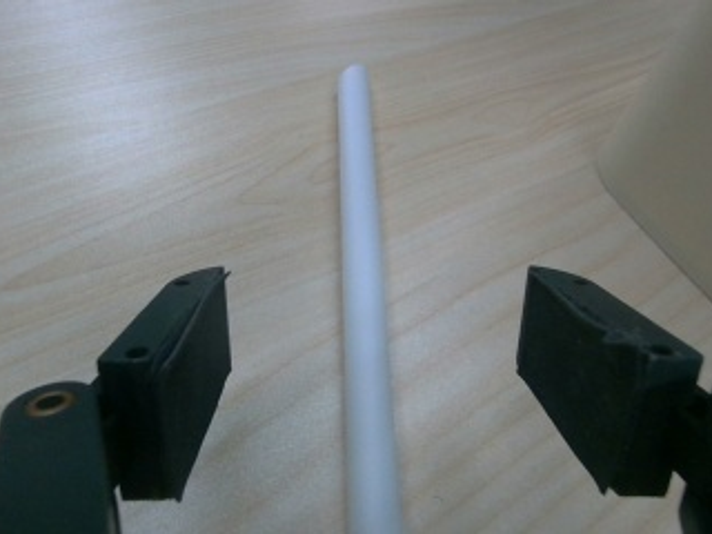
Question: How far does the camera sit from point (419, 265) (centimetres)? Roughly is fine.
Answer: roughly 16 cm

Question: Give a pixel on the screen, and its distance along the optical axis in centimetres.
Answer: not in view

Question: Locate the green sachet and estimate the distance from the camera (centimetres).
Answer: not found

